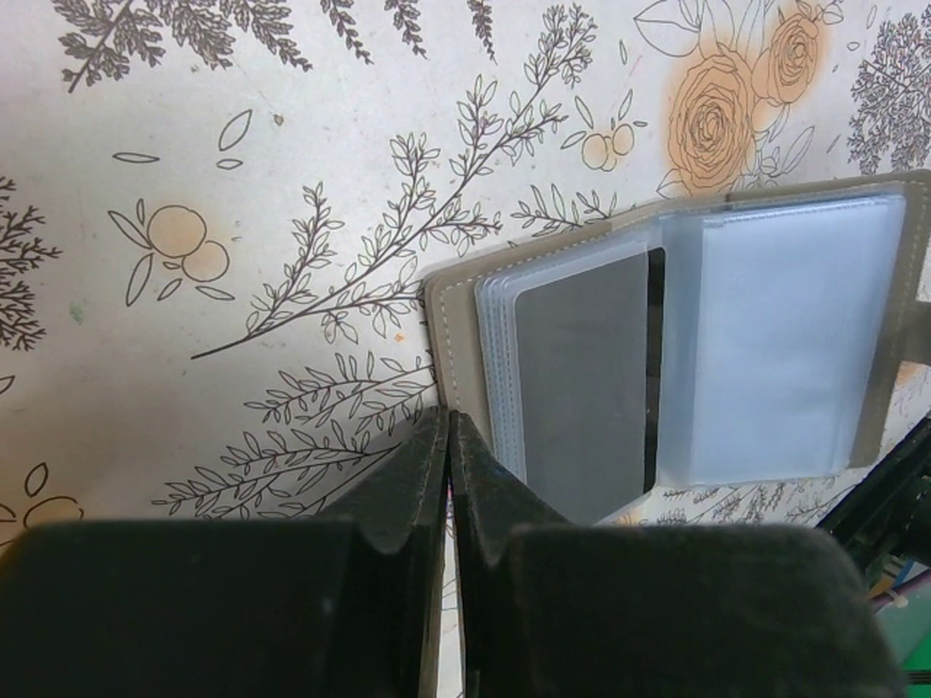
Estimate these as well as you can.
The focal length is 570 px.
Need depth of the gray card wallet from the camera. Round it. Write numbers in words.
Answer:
Seventeen centimetres.
